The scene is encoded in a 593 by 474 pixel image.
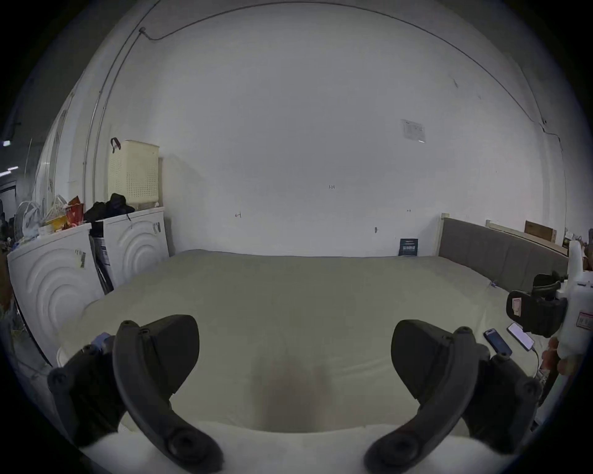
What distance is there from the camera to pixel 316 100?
0.982 meters

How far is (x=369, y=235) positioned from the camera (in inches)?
46.81

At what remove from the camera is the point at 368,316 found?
1.744 ft

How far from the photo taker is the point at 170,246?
4.117 feet

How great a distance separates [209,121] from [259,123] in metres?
0.409

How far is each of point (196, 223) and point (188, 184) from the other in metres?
0.312

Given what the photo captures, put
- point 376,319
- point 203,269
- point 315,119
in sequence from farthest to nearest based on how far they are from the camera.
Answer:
point 315,119, point 203,269, point 376,319

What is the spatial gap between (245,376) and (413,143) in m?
1.612

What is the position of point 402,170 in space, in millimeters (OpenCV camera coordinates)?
(772, -495, 1076)

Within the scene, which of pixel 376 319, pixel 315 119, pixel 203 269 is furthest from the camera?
pixel 315 119

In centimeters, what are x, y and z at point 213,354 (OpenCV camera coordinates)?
(-21.7, 30.6, 35.8)

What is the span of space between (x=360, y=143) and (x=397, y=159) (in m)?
0.300

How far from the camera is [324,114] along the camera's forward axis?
1007 millimetres

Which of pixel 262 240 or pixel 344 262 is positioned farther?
pixel 262 240

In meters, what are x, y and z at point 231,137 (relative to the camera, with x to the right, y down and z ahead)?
(-0.466, -0.715, 1.056)

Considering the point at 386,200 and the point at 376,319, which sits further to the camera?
the point at 386,200

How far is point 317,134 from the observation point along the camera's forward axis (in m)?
1.045

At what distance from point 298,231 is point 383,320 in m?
0.814

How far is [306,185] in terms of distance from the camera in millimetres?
1127

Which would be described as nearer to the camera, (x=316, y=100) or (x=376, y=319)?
(x=376, y=319)

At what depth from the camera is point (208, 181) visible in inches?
44.56

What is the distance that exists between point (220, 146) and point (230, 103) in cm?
35.6

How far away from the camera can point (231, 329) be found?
0.460m
